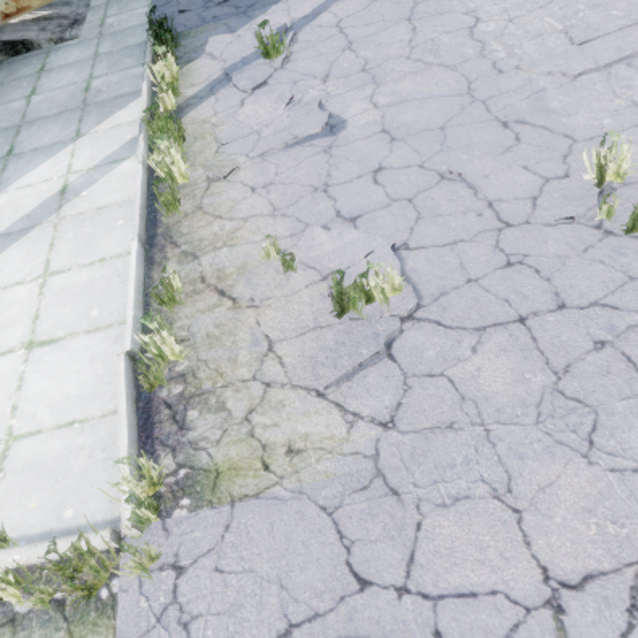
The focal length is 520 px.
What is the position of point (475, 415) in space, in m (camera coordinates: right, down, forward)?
(1.03, 0.66, 3.39)

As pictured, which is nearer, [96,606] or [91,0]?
[96,606]

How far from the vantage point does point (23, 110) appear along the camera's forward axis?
334 inches

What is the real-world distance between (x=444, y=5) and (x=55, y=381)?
24.8 feet

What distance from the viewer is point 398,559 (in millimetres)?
2823

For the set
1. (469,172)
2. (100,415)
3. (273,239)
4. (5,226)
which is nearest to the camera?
(100,415)

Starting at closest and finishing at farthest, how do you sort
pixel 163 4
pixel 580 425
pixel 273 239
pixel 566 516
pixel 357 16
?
pixel 566 516 < pixel 580 425 < pixel 273 239 < pixel 357 16 < pixel 163 4

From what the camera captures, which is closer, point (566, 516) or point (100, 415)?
point (566, 516)

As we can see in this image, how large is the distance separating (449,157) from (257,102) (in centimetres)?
278

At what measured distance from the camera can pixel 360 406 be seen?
3.59 m

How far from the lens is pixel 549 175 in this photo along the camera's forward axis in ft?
16.4

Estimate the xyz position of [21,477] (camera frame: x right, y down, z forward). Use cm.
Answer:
(-219, 118, 366)

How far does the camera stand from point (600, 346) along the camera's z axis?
3604 millimetres

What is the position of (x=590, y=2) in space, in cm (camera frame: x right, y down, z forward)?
(354, -407, 736)

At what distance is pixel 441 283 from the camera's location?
4.29 metres

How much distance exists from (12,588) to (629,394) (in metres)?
4.07

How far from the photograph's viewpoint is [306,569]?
9.41 ft

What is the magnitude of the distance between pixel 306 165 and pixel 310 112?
98 cm

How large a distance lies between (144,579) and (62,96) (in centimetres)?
814

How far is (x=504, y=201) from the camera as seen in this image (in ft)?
16.0

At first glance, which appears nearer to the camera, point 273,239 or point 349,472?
point 349,472

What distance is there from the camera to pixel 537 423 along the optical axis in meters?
3.27

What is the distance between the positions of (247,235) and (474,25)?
479 centimetres
